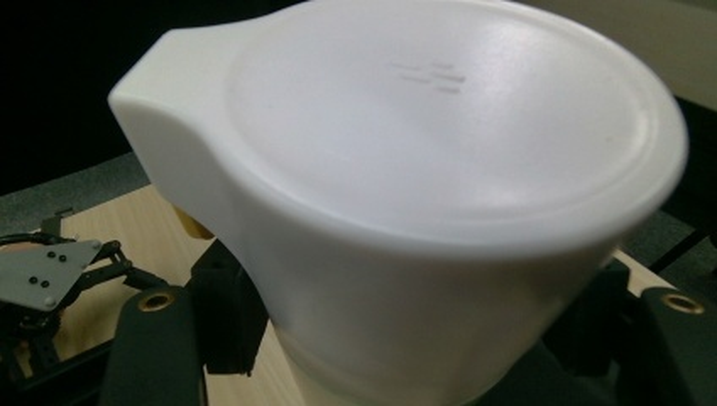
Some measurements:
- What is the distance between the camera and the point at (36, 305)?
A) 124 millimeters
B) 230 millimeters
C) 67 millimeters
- B
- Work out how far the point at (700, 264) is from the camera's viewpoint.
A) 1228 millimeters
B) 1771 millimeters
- A
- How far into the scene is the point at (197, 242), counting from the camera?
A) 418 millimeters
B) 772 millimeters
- A
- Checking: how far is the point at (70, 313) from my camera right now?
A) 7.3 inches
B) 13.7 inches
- B
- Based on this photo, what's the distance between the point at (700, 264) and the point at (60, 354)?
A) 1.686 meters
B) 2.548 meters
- A
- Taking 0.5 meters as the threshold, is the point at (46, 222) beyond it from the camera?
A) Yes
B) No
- B
